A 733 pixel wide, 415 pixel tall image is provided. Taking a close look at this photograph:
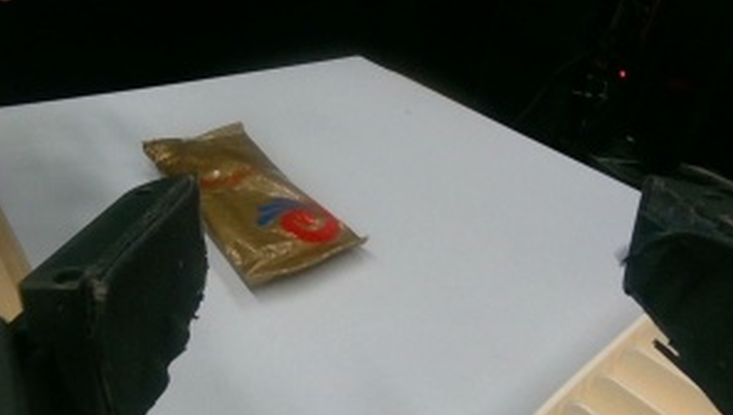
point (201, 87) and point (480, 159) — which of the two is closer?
point (480, 159)

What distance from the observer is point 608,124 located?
2.00m

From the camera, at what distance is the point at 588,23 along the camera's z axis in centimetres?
145.5

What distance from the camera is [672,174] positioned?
1.95m

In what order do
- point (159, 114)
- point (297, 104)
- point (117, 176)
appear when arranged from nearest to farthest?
point (117, 176) < point (159, 114) < point (297, 104)

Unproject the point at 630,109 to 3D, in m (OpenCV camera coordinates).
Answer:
(1.004, -0.372, 2.023)

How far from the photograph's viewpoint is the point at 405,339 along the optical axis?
33.3cm

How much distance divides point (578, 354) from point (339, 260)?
169 millimetres

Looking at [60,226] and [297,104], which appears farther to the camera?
[297,104]

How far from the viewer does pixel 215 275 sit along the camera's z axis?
1.184 ft

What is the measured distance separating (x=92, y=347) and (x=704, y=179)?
236.1 cm

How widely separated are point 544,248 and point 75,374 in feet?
1.33

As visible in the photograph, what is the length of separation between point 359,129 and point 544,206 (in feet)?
0.68

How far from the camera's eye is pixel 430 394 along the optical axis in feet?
0.99

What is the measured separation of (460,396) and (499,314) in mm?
76

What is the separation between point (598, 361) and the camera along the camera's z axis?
26.4cm

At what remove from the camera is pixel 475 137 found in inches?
23.50

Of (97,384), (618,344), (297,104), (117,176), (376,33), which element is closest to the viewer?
(97,384)

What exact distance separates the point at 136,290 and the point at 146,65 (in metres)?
1.20

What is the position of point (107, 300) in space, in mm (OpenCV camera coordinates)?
(-32, 12, 68)

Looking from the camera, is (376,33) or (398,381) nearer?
(398,381)

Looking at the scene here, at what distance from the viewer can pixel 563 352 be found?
13.39 inches

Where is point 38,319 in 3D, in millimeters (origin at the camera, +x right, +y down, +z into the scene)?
(-41, 14, 66)
